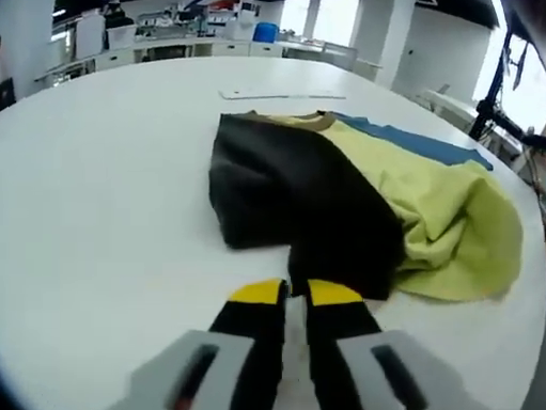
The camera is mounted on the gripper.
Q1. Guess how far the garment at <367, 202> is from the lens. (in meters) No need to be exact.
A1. About 0.11 meters.

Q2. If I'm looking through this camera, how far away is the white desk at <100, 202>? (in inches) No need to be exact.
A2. Depth: 6 inches.

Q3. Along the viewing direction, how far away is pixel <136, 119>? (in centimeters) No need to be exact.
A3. 27 centimeters from the camera.

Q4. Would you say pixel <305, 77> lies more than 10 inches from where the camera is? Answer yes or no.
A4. Yes.

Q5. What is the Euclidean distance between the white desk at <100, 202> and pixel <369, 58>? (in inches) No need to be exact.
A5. I get 187 inches.

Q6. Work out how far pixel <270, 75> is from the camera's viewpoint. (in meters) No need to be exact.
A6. It's 0.55 meters away.

